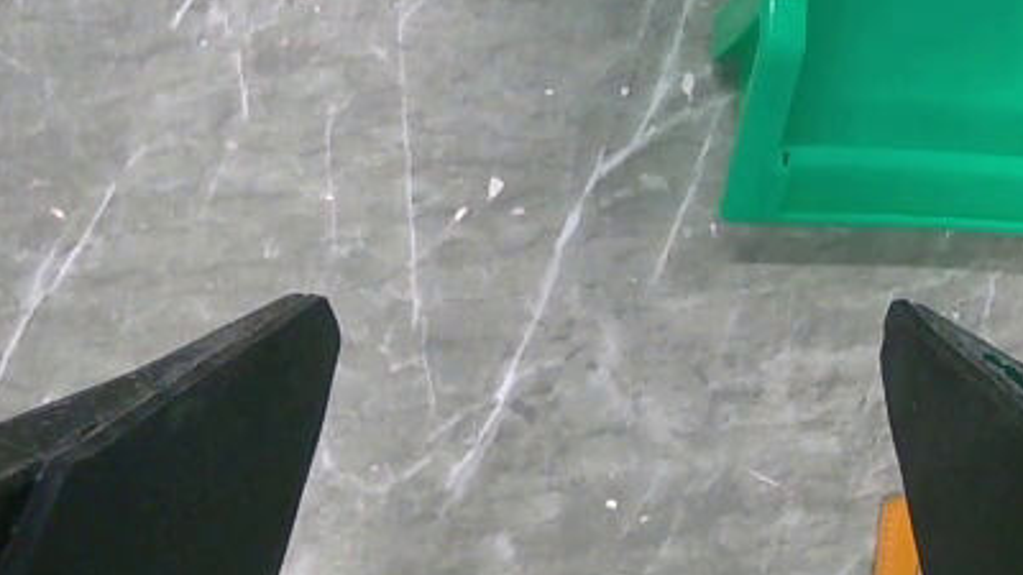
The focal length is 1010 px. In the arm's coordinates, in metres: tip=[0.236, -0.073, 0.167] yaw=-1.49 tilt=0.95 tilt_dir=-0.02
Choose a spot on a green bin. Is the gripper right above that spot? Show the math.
Green bin: at (980, 29)
Where the gripper would land: (582, 302)
Offset right in the picture: about 0.126 m
Offset up in the picture: about 0.087 m
Picture right, in the arm's axes = (cos(yaw), sin(yaw)) = (cos(-1.49), sin(-1.49)) = (0.081, -0.997)
Picture up, in the arm's axes = (-sin(yaw), cos(yaw)) = (0.997, 0.081)
Move = offset right * picture right + offset up * picture up = 0.126 * (0.081, -0.997) + 0.087 * (0.997, 0.081) = (0.097, -0.119) m
New position = tip + move = (0.236, -0.073) + (0.097, -0.119) = (0.333, -0.192) m
Length of the move = sqrt(0.097^2 + (-0.119)^2) = 0.154 m
Lined up (within 0.02 m)? 0.154 >= 0.02, so no
